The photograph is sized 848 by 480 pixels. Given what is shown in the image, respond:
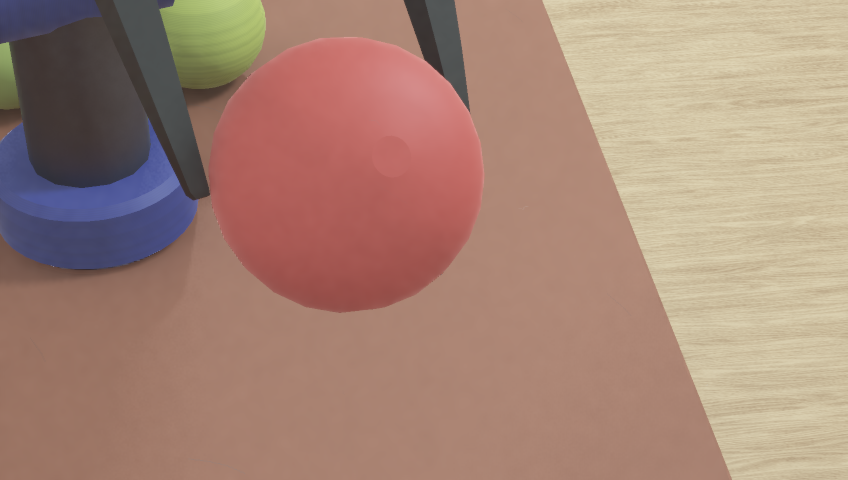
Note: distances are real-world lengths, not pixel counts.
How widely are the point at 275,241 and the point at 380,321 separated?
0.31m

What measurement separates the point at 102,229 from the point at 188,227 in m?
0.05

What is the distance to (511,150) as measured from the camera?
770 mm

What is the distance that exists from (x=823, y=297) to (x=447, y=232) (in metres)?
1.46

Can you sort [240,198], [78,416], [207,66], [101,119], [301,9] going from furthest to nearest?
[301,9], [207,66], [101,119], [78,416], [240,198]

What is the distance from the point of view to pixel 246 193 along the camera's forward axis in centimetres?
36.0

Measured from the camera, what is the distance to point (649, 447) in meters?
0.61

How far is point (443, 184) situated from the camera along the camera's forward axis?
0.36m

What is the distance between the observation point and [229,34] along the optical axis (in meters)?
0.77

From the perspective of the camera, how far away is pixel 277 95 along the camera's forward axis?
360mm

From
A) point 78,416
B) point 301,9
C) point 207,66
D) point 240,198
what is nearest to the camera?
point 240,198

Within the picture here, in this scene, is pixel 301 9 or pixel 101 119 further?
pixel 301 9

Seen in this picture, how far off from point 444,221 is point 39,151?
1.175 ft

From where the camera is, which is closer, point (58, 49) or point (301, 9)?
point (58, 49)

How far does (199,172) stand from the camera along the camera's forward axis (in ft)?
1.23

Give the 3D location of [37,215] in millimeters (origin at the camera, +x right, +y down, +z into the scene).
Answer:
(-170, -11, 670)

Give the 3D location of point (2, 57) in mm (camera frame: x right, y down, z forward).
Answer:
(-206, -89, 742)

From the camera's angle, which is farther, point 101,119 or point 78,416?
point 101,119

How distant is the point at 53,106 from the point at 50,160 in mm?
30

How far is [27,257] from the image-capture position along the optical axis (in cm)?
69.0

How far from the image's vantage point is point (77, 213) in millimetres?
668

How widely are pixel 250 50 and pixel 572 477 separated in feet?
1.00

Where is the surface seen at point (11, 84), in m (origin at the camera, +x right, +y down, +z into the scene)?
(-0.204, -0.077, 0.753)
